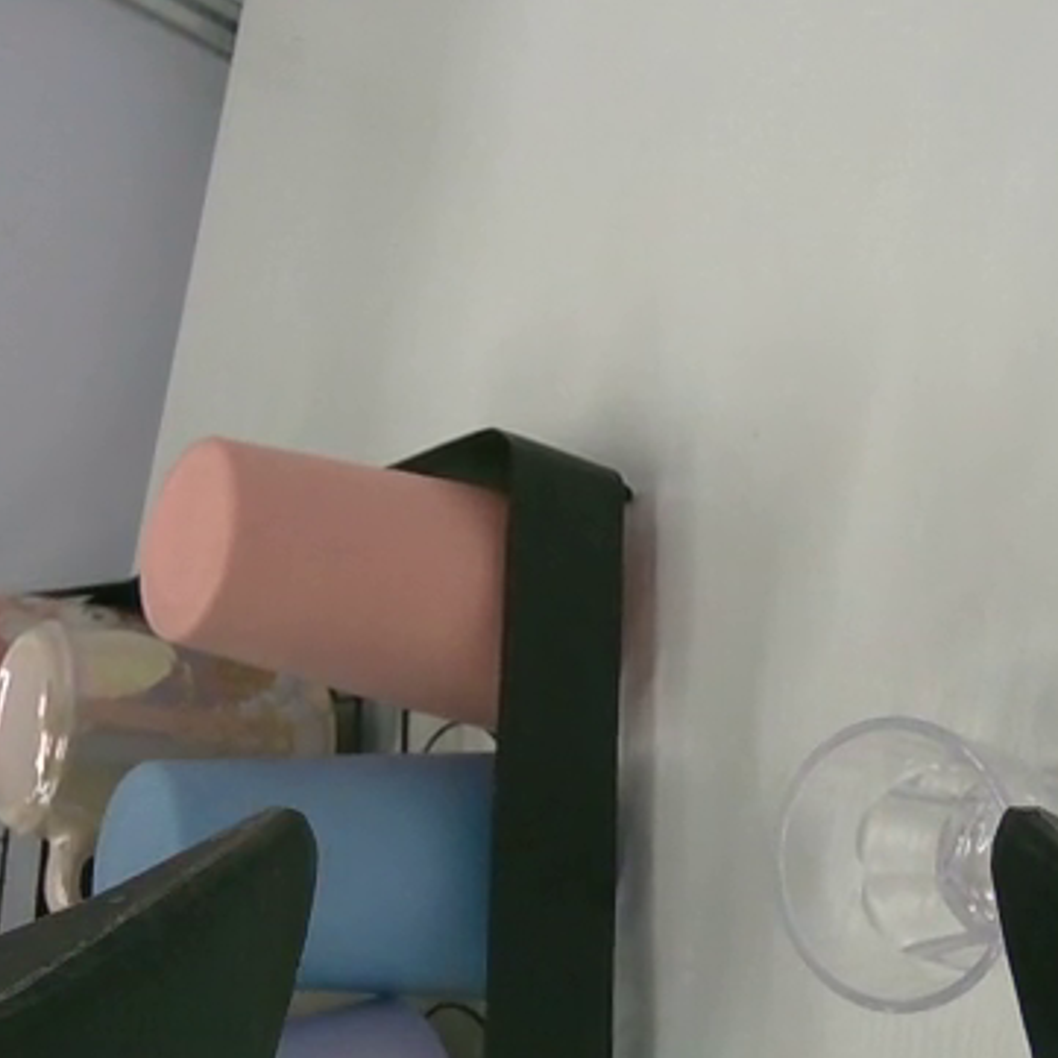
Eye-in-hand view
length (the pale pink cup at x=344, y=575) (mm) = 108
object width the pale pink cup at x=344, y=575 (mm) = 66
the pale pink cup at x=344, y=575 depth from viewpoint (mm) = 329
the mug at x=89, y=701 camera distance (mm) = 428
